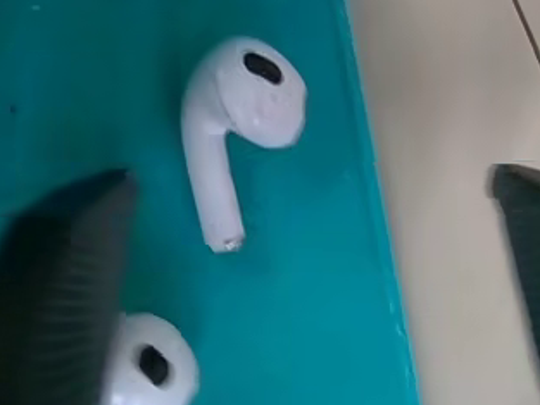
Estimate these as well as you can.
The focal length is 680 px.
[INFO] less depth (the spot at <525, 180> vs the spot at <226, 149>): The spot at <525, 180>.
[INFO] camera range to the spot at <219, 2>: 0.145 metres.
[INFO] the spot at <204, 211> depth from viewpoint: 0.140 metres.
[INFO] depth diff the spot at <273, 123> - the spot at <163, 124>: -0.023 metres.
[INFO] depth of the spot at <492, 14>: 0.163 metres.
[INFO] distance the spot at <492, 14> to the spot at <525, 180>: 0.086 metres.
